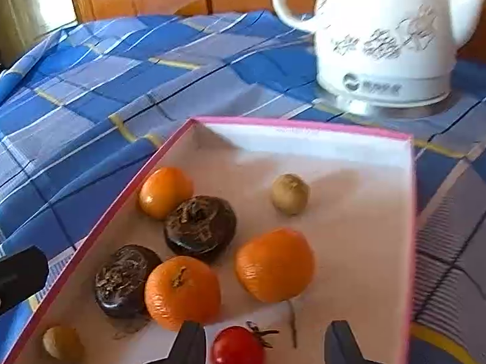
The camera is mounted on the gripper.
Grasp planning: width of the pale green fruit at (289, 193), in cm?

2.5 cm

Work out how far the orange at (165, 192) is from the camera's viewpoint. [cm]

24.5 cm

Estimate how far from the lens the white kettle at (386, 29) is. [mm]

282 mm

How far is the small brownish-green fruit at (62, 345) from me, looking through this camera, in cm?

17.3 cm

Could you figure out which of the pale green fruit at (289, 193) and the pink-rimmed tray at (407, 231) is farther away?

the pale green fruit

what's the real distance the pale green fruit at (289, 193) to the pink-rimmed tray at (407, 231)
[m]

0.080 m

